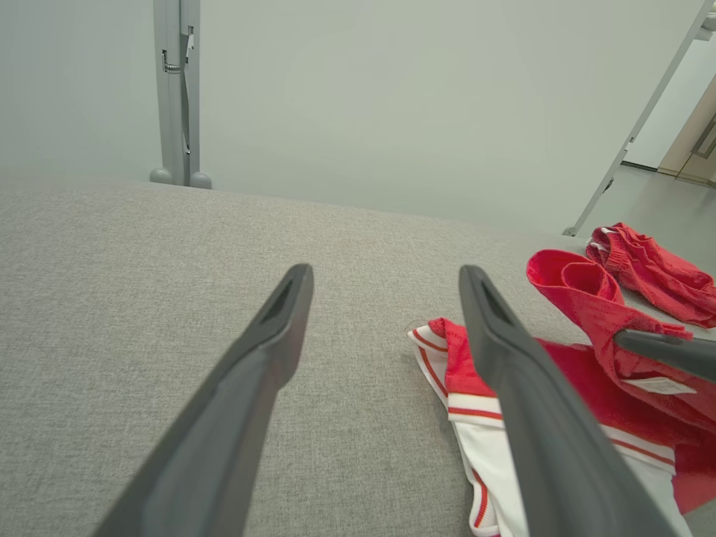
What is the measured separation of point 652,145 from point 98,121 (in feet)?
13.06

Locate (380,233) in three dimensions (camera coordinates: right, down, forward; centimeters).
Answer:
(2.6, -3.9, 41.2)

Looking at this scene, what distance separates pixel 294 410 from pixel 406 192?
2.149ft

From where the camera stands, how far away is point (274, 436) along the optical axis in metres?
0.20

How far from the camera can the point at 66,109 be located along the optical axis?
1.913 ft

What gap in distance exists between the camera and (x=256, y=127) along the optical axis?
2.201 ft

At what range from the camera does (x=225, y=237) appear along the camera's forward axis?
1.116 feet

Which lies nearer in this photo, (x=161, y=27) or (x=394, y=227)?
(x=394, y=227)

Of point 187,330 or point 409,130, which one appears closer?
point 187,330

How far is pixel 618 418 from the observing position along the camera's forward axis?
234mm

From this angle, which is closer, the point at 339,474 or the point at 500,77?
the point at 339,474

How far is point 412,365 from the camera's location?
259 millimetres

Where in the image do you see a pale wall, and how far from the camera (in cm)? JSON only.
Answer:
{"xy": [381, 98], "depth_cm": 67.3}

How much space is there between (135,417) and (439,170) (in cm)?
72.0

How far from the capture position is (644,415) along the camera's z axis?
232 millimetres

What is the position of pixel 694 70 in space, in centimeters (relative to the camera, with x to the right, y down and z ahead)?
(272.6, -160.4, 265.5)

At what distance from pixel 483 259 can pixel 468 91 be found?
0.45 meters

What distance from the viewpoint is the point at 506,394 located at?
0.238ft
